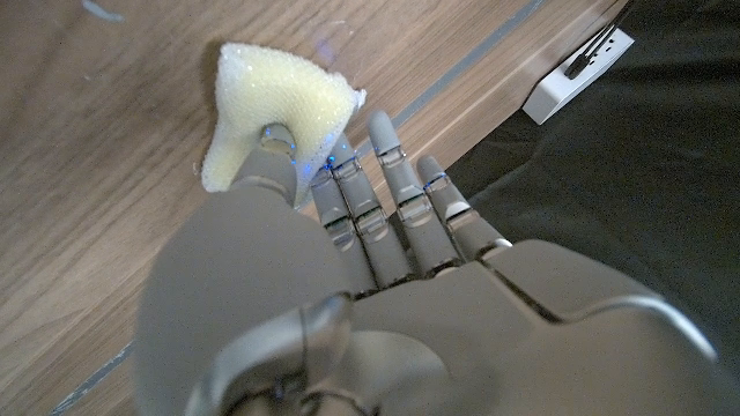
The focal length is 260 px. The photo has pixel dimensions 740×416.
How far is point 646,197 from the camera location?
36.2 cm

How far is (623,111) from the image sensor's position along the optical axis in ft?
1.277

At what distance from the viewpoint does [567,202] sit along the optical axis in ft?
1.302

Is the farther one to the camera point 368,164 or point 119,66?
point 368,164

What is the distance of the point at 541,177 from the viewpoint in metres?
0.422

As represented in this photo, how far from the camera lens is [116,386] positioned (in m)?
0.287

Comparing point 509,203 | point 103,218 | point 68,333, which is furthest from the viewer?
point 509,203

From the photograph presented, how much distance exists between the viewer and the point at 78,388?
0.234m

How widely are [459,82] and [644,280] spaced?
14.57 inches

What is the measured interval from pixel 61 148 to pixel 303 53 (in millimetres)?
99

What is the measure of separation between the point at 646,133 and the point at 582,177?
94 mm

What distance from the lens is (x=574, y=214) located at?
390 mm

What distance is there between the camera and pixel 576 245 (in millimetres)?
381

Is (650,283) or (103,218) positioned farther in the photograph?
(650,283)

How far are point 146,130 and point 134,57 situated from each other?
28mm

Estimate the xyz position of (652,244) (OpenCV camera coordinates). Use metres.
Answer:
(0.399, 0.038, 0.356)

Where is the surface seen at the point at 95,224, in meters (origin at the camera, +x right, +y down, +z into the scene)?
(-0.129, 0.004, 0.123)

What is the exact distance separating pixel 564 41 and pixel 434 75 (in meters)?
0.277

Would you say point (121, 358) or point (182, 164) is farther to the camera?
point (121, 358)

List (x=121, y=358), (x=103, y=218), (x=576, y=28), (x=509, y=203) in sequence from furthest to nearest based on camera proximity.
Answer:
(x=509, y=203) → (x=576, y=28) → (x=121, y=358) → (x=103, y=218)

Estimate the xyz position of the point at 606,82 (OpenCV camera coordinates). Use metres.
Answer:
(0.382, -0.191, 0.405)

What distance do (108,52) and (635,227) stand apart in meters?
0.547

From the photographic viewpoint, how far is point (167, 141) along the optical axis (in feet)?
0.376
